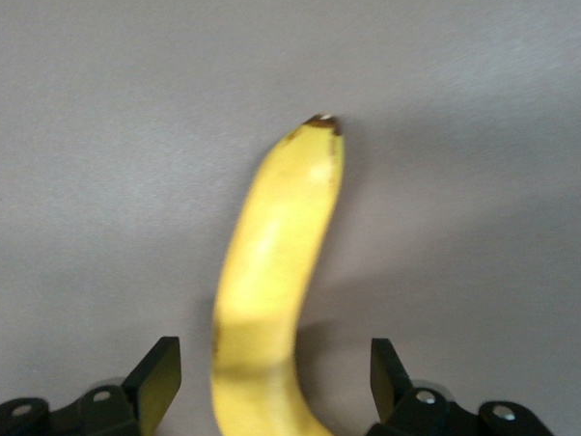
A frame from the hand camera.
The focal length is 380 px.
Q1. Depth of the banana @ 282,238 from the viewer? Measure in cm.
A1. Roughly 14.6 centimeters

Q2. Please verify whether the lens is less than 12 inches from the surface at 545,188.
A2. Yes

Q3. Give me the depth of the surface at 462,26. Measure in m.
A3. Roughly 0.162 meters

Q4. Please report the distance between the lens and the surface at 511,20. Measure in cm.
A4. Roughly 16.0 centimeters

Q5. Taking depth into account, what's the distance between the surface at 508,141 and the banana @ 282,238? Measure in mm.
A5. Roughly 113 millimeters

